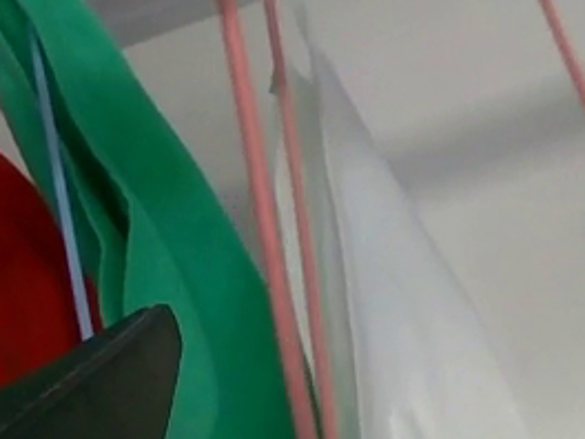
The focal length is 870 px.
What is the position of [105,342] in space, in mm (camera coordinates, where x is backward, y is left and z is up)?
(-127, 26, -17)

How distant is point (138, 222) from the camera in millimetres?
352

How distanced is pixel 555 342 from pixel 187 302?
0.287m

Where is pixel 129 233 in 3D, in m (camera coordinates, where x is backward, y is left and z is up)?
(-0.350, 0.063, -0.006)

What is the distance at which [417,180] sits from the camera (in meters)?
0.607

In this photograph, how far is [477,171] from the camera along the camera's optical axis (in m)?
0.605

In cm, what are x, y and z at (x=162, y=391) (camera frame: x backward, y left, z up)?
(-14.7, 2.1, -2.8)

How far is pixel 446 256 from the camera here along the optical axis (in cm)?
58.2

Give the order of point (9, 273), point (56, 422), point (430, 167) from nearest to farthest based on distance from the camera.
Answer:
point (56, 422)
point (9, 273)
point (430, 167)

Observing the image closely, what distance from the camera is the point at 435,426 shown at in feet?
1.756

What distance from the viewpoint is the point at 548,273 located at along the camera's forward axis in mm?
571

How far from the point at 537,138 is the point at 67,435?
1.803ft

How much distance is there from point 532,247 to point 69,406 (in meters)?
0.509

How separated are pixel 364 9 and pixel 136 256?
37.9cm

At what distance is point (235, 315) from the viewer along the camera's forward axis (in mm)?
387

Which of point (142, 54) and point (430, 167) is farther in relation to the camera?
point (142, 54)

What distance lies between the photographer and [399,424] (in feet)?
1.764

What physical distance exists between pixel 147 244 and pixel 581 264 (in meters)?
0.332

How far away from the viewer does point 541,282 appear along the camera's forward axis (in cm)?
56.9

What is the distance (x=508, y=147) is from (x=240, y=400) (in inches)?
12.75

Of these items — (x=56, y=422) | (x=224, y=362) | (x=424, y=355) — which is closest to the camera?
(x=56, y=422)
